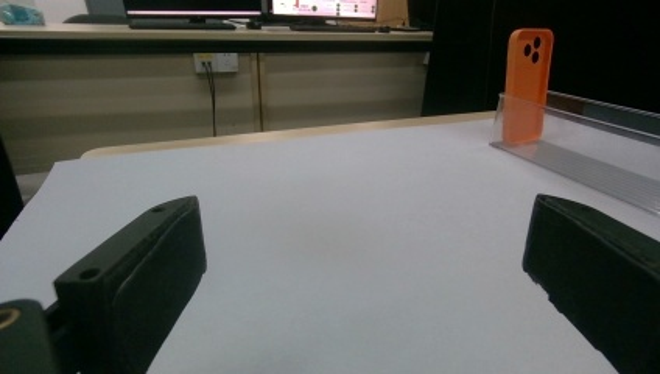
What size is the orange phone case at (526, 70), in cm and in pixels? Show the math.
True span: about 15.4 cm
Edges: (518, 143), (532, 28)
Span in the image = sqrt((532 - 518)^2 + (143 - 28)^2) = 116 px
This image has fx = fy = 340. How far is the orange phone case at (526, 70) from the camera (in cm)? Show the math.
Depth = focal length * true span / span in the image = 340 * 15.4 / 116 = 45.1 cm
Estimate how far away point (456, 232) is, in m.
0.293
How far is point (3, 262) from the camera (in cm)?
24.2
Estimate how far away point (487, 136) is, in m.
0.525
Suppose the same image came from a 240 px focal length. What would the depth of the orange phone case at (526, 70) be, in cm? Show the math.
Depth = focal length * true span / span in the image = 240 * 15.4 / 116 = 31.9 cm
